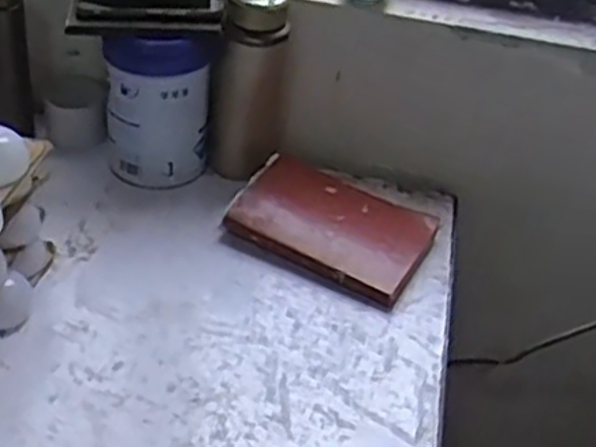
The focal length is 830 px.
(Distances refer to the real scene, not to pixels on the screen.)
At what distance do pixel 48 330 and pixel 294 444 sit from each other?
0.881 feet

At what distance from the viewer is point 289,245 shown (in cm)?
92.2

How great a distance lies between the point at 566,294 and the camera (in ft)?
3.58

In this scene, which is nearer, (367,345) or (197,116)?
(367,345)

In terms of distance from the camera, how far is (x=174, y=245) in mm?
936

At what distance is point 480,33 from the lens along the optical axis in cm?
95.8

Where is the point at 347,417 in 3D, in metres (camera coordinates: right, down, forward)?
(0.044, 0.177, 0.780)

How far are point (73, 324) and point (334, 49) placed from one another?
435mm

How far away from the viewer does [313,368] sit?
823 mm

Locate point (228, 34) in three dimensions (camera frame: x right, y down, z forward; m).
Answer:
(-0.077, -0.209, 0.913)

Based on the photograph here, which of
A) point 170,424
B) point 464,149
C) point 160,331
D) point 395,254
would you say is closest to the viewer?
point 170,424

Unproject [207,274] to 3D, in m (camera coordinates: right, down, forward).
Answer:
(-0.099, 0.054, 0.901)

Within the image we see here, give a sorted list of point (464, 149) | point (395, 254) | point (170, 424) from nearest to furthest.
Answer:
point (170, 424) < point (395, 254) < point (464, 149)

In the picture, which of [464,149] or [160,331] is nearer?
[160,331]

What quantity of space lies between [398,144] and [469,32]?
161 mm

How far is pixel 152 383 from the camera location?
0.79 metres

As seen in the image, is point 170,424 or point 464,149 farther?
point 464,149

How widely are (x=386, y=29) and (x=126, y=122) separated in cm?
32.0

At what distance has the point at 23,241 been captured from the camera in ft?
2.74

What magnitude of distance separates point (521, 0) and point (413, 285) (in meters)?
0.35

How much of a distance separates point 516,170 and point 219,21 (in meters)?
0.41

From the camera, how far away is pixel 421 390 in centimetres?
81.6

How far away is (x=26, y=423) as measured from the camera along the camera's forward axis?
0.74 m
